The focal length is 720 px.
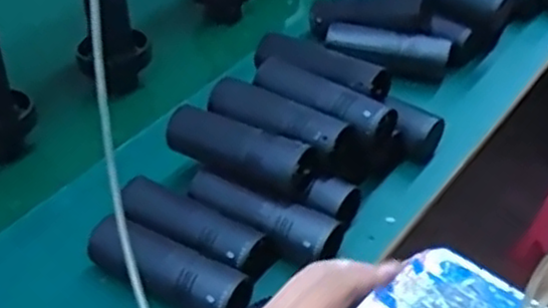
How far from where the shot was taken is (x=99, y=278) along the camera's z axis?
0.723m

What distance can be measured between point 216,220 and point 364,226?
6.63 inches

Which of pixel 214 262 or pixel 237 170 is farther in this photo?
pixel 237 170

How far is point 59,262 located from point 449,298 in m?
0.398

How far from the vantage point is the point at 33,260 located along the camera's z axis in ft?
2.363

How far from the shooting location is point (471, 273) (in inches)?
29.33

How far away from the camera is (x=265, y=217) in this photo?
2.341 feet

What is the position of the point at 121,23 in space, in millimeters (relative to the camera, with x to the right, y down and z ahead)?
(-192, -163, 908)

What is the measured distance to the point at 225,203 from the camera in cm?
73.0

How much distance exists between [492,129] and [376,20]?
0.230 metres

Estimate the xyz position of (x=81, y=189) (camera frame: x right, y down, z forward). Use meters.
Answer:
(-0.215, 0.039, 0.788)

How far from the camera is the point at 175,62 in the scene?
1117 millimetres

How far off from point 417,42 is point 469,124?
0.436 feet

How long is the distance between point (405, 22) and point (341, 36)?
90 mm

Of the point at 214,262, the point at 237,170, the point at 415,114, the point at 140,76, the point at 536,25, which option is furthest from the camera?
the point at 536,25

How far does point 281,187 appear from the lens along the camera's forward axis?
2.364ft

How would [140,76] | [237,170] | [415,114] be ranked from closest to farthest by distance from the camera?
[237,170], [415,114], [140,76]

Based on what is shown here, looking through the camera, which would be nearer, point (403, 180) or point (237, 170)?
point (237, 170)

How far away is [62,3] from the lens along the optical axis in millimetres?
1128

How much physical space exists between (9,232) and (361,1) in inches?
22.84

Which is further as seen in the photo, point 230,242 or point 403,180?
point 403,180

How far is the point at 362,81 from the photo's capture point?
82.5 cm

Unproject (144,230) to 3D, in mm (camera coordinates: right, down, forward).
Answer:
(-126, 74, 685)
